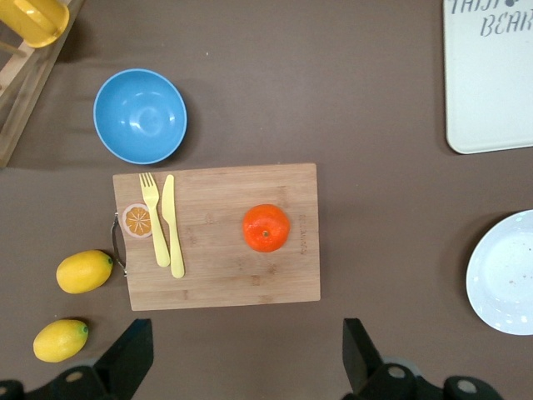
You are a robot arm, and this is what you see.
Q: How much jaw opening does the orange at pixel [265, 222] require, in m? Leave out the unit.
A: 0.070
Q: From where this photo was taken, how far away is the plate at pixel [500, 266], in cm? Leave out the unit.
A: 56.3
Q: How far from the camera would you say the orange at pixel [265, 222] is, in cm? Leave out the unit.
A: 47.6
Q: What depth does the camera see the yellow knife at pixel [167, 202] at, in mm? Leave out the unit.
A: 522
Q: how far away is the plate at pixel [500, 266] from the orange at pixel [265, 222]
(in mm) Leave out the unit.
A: 430
